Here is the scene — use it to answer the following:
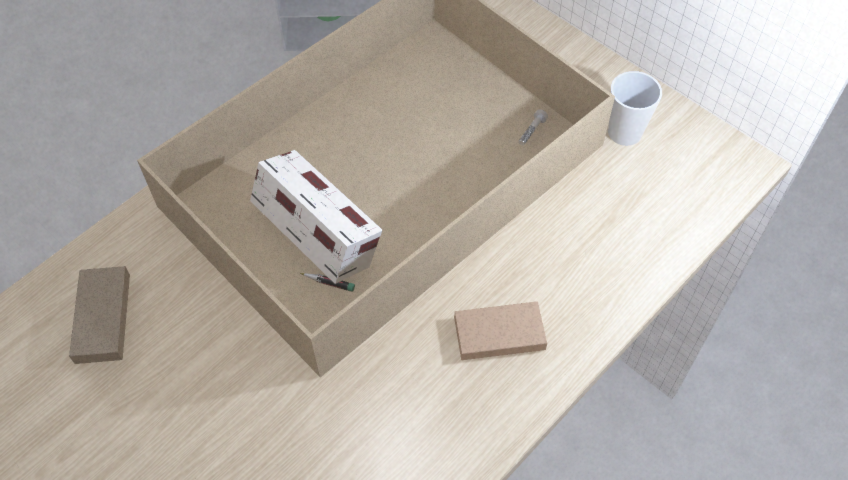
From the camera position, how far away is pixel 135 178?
8.794ft

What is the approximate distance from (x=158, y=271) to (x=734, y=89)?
94.2cm

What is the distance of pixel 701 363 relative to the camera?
2361mm

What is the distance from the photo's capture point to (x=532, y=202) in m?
1.478

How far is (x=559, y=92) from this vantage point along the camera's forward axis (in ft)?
5.033

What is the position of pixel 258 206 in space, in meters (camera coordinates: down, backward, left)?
(-0.051, -1.438, 0.252)

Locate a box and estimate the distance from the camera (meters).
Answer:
[500, 330], 1.336 meters

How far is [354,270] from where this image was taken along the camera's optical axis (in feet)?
4.544

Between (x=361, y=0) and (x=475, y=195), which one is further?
(x=361, y=0)

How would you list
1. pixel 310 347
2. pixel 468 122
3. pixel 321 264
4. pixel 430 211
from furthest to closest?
pixel 468 122 > pixel 430 211 > pixel 321 264 > pixel 310 347

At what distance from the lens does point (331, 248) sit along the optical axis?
1346mm

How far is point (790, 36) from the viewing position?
1358mm

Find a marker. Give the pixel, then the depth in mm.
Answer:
(329, 282), 1389 mm

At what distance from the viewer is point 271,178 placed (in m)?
1.390

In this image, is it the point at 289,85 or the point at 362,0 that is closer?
the point at 289,85

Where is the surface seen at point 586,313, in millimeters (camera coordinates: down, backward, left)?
(107, -1374, -237)

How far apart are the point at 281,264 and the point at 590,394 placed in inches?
45.15

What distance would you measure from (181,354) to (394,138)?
1.600 ft

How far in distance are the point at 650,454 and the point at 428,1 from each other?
1.218 metres
